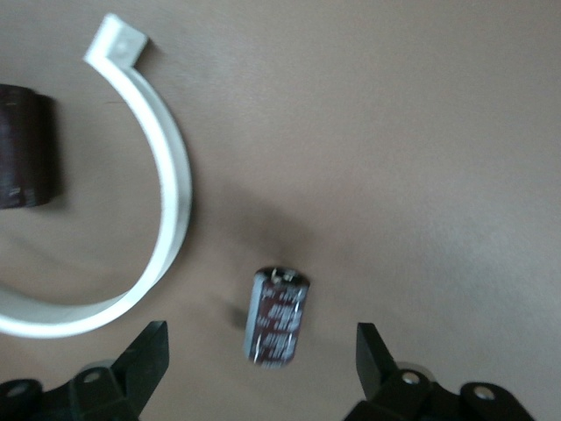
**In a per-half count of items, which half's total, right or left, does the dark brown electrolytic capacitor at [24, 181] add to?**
left

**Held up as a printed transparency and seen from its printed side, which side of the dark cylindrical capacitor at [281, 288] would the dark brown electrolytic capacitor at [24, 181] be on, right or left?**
left

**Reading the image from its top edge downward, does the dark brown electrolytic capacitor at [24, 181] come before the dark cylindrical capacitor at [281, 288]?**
yes

